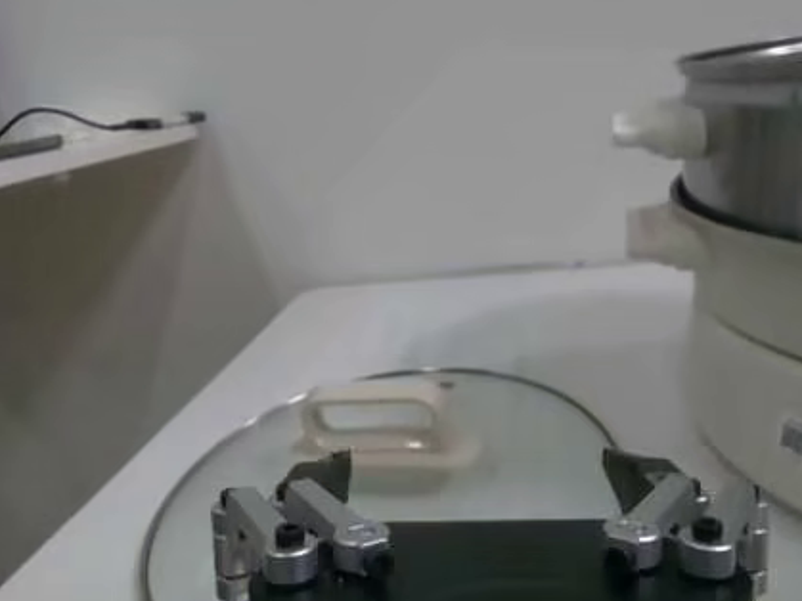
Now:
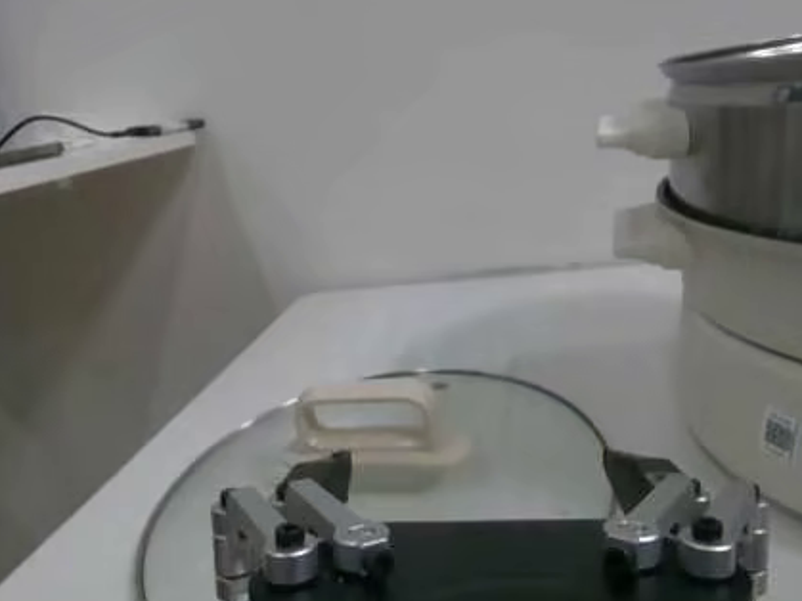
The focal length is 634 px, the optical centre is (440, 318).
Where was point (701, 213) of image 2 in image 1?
[716, 213]
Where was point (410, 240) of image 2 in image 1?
[413, 236]
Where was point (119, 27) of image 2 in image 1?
[119, 18]
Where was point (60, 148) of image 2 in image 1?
[59, 141]
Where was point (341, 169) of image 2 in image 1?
[344, 164]
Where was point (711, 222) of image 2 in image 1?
[726, 223]
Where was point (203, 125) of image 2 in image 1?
[204, 118]
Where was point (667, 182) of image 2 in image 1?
[680, 182]
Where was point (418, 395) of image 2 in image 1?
[426, 395]
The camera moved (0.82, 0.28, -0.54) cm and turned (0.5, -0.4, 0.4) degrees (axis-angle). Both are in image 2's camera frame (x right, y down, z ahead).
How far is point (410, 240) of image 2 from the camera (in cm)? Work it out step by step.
Match in image 1: (413, 236)
Lens distortion: small
With the camera's turn undone = (413, 236) rotated by (-0.5, 0.4, -0.4) degrees = (417, 242)
Shift in x = 417 − 410 = 7 px, too small to triangulate
Estimated depth ≈ 72.8 cm
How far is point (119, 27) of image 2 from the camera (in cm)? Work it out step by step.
Match in image 1: (119, 18)
Lens distortion: small
With the camera's turn undone = (119, 18) rotated by (-0.5, 0.4, -0.4) degrees = (124, 28)
Shift in x = 124 − 119 = 5 px, too small to triangulate
Estimated depth ≈ 69.9 cm
